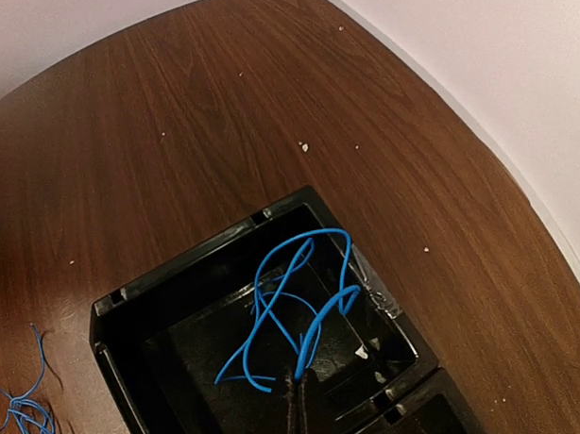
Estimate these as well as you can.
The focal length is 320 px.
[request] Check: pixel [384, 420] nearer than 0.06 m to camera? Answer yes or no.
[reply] no
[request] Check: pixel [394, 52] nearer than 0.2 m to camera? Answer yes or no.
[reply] no
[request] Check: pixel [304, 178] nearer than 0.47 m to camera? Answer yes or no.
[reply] yes
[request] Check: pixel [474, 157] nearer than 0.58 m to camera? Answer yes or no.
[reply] yes
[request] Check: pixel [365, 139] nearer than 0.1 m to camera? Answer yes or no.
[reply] no
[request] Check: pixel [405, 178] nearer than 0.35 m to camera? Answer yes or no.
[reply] yes
